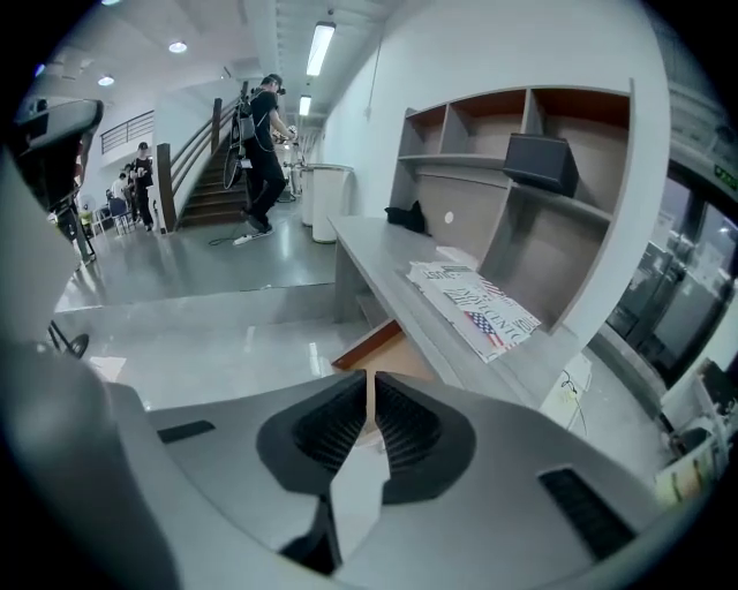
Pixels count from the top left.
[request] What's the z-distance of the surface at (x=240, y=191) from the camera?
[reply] Maybe 2314mm.
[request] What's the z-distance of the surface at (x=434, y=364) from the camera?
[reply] Maybe 213mm.
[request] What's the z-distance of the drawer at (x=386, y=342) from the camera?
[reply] Maybe 421mm.
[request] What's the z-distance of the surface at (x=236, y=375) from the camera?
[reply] Maybe 767mm.
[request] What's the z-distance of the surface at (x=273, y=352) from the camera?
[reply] Maybe 950mm.
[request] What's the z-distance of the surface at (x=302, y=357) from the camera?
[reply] Maybe 964mm.
